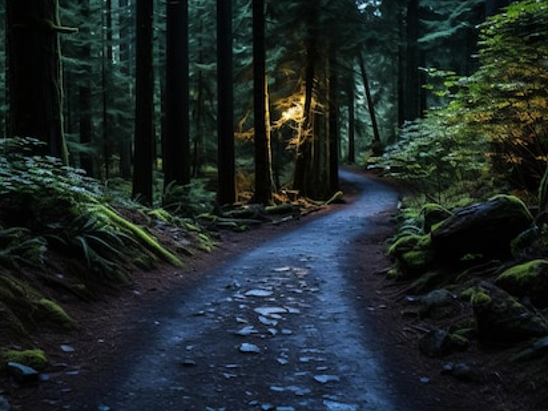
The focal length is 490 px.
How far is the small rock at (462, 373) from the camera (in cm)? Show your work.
Edge pixels: (441, 368), (478, 375)
Physical size ≈ 32.8 cm
Apparent size = sqrt((478 - 441)^2 + (375 - 368)^2) = 38 px
Distance = focal length * physical size / apparent size = 490 * 32.8 / 38 = 422.9 cm
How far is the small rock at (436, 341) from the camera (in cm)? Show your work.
Edge pixels: (418, 343), (451, 343)
Physical size ≈ 31.4 cm
Apparent size = 451 - 418 = 33 px
Distance = focal length * physical size / apparent size = 490 * 31.4 / 33 = 466.2 cm
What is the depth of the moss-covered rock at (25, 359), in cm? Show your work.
Edge pixels: (3, 352), (47, 362)
Physical size ≈ 39.9 cm
Apparent size = sqrt((47 - 3)^2 + (362 - 352)^2) = 45 px
Distance = focal length * physical size / apparent size = 490 * 39.9 / 45 = 434.5 cm
